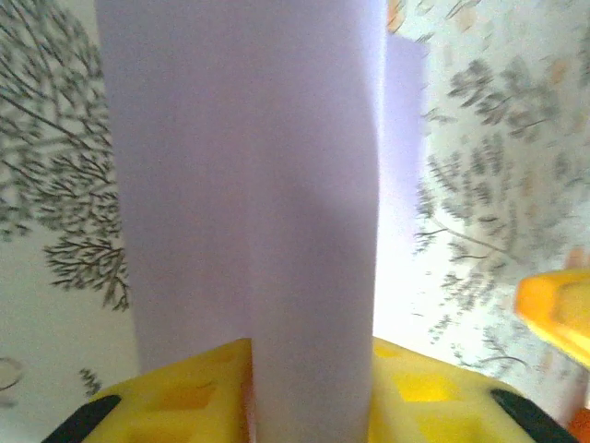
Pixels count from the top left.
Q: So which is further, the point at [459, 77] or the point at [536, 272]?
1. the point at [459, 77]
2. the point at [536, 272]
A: 2. the point at [536, 272]
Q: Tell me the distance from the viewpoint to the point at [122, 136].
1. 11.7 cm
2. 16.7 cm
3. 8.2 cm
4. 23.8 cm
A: 3. 8.2 cm
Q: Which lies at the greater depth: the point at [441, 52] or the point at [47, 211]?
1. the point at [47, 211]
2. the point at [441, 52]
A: 2. the point at [441, 52]
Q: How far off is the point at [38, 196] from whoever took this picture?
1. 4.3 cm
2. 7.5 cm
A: 2. 7.5 cm
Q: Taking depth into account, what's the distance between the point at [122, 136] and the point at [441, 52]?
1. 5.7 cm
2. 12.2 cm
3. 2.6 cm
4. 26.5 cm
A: 2. 12.2 cm
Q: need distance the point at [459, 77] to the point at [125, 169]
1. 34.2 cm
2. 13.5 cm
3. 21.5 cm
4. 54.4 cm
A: 2. 13.5 cm
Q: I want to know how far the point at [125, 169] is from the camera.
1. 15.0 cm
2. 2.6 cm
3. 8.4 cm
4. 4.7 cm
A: 3. 8.4 cm
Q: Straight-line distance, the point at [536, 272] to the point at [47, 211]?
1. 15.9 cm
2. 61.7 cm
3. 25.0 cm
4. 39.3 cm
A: 3. 25.0 cm
